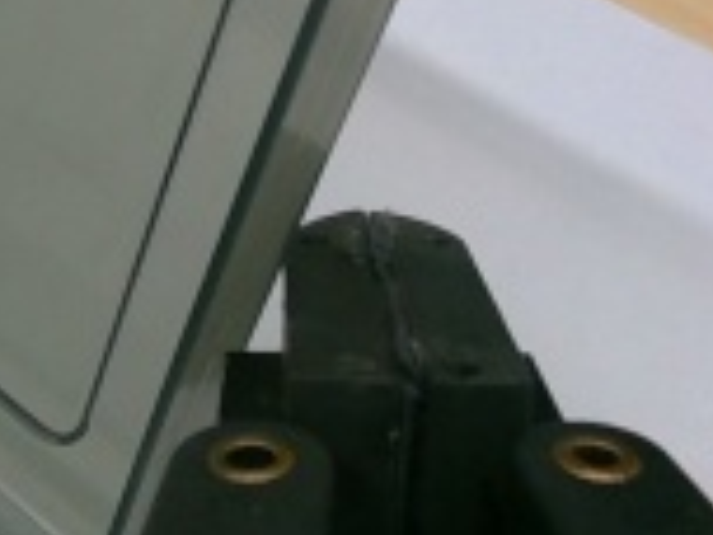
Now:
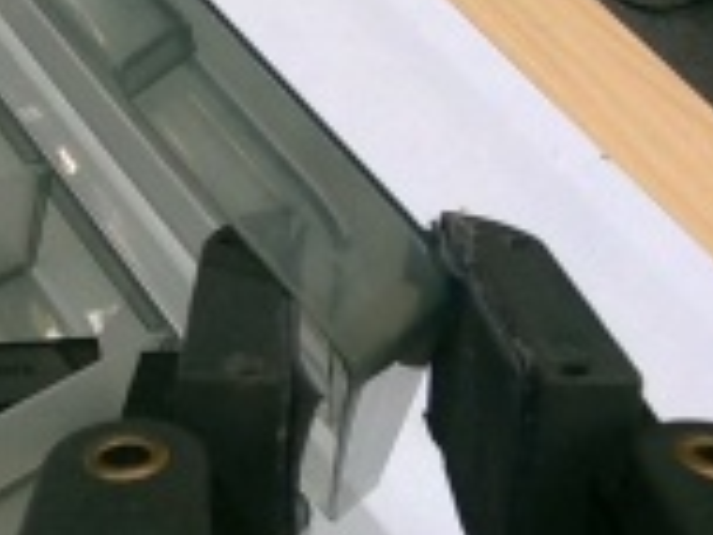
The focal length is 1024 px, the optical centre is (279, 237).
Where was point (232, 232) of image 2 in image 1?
moved
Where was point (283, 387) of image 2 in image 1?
on the gripper
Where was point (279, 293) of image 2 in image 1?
on the gripper
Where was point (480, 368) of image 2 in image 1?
on the gripper
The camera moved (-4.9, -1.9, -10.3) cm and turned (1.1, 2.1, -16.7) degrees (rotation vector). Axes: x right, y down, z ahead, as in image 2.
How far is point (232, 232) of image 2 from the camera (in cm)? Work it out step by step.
Same point in image 1: it moved, so can't triangulate
Estimated depth ≈ 10.0 cm
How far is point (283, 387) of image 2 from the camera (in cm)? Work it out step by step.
Same point in image 1: it moves with the camera, so can't triangulate
Estimated depth ≈ 7.6 cm
